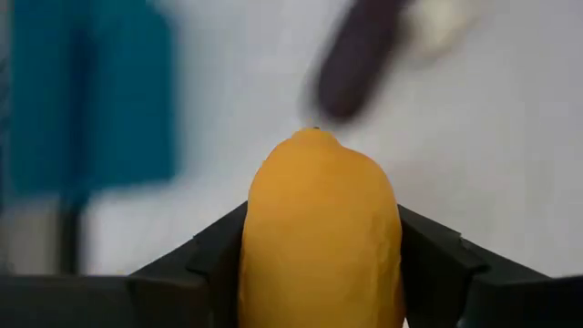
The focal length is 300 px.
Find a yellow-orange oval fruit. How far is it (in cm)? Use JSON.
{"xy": [318, 227], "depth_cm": 7.0}
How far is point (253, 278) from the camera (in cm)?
6.9
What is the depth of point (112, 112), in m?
0.278
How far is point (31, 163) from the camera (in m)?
0.237
